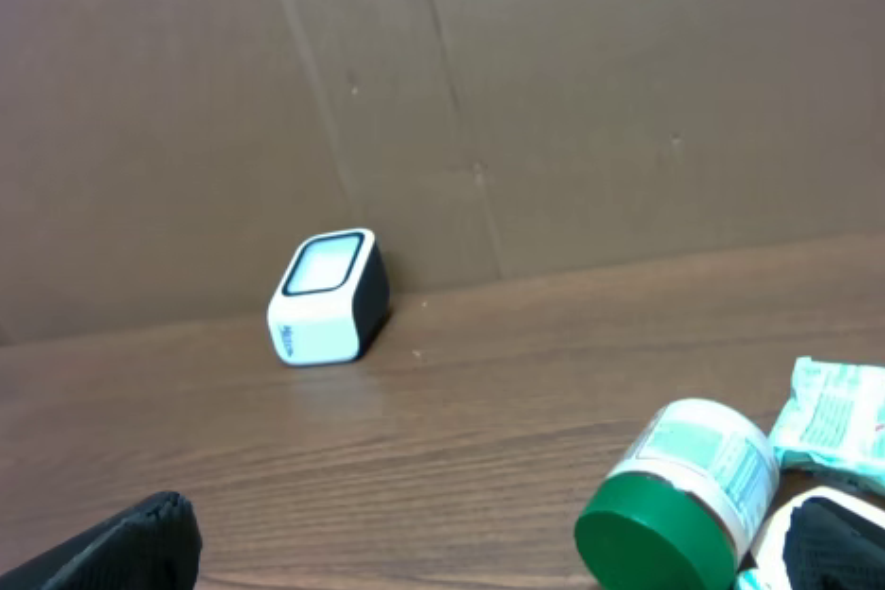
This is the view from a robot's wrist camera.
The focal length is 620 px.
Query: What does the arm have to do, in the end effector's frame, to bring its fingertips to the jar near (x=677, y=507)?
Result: Right by 7.2 cm; down by 10.7 cm; forward by 11.8 cm
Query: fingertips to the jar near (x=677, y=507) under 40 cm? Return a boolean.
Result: True
